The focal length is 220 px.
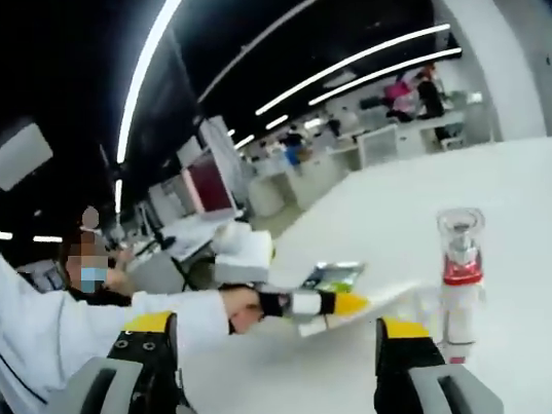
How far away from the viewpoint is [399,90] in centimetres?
340.1

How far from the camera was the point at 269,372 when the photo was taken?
241mm

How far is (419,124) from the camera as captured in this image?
206.6cm

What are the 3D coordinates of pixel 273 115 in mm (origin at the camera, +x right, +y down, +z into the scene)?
(-49, -2092, 4674)

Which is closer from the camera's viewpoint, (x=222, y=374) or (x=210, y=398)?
(x=210, y=398)

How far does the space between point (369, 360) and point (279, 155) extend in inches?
124.53

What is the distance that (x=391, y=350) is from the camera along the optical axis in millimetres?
66

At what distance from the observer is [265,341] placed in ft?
1.01

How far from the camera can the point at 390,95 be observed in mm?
3530

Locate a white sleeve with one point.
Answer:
(48, 321)

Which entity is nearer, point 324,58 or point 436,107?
point 436,107

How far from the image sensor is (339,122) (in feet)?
13.98

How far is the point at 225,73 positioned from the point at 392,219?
3395mm

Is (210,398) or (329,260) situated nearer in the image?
(210,398)

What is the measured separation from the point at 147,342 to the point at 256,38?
127.78 inches

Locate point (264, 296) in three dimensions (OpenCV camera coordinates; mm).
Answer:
(-12, 97, 224)

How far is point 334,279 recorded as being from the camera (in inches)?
15.06

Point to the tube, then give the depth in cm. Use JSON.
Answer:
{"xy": [348, 304], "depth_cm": 22.3}

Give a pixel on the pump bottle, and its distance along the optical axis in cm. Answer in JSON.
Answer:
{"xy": [461, 259], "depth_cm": 11.3}

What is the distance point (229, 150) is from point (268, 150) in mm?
950
